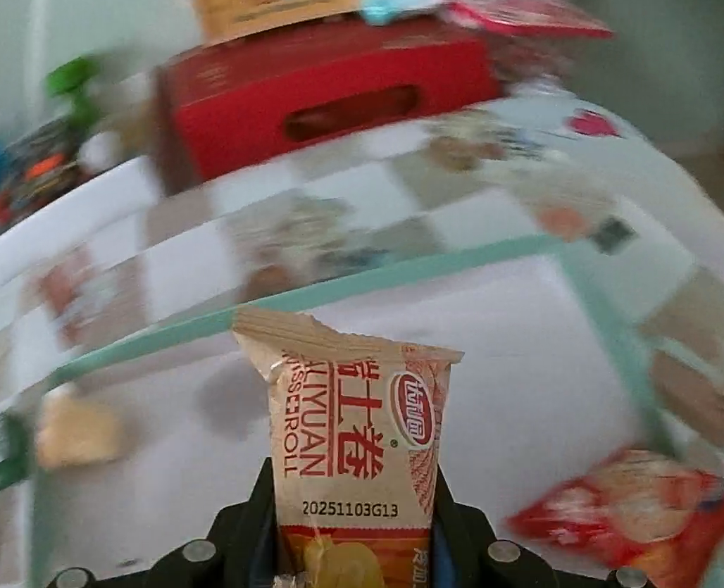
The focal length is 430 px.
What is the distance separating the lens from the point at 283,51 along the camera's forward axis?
0.424 metres

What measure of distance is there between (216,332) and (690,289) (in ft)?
0.851

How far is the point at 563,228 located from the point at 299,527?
24.0 centimetres

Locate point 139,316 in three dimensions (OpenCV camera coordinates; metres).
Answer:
(-0.143, 0.011, 0.254)

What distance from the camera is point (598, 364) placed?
19.1 centimetres

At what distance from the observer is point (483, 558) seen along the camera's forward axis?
73 millimetres

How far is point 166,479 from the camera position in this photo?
0.602 ft

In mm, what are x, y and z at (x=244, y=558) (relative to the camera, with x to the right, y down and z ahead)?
(-23, 52, 72)

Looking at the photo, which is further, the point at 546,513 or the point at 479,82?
the point at 479,82

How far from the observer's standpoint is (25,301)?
0.273 m

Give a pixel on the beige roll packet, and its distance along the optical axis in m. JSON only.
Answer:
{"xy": [356, 493], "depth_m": 0.087}

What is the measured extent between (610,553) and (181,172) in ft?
1.449

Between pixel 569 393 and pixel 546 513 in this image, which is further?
pixel 569 393

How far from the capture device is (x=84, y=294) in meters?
0.269

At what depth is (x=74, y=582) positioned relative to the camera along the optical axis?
0.055m

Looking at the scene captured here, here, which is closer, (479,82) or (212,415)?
(212,415)

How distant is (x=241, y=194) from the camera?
310 millimetres

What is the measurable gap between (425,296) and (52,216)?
1.061 ft
